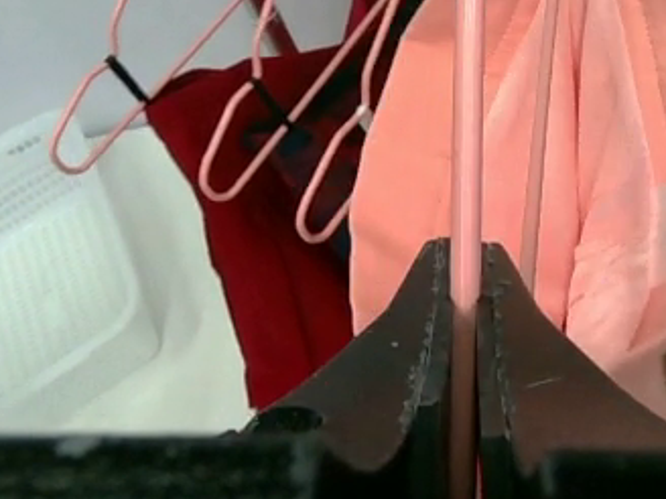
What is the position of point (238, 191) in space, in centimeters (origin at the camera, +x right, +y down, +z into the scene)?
(-6.5, -4.1, 58.5)

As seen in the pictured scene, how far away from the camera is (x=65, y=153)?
3.092 ft

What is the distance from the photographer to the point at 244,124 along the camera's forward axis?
560mm

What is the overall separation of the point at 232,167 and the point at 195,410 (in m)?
0.32

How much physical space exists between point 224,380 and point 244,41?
342 millimetres

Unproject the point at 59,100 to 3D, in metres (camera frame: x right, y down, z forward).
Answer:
(-0.287, -0.159, 0.904)

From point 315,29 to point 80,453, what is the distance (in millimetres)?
813

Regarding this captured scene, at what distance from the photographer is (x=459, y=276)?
121 mm

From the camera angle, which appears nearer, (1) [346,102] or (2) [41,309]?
(1) [346,102]

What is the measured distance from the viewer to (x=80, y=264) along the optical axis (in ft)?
3.21

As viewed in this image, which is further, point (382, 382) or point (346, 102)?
point (346, 102)

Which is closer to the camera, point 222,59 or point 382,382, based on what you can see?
point 382,382

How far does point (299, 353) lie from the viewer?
0.65 metres

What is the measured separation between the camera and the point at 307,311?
0.65 m

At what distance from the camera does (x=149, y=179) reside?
102.0cm

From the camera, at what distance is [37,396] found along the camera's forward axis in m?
0.84

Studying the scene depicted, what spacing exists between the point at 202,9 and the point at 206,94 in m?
0.29
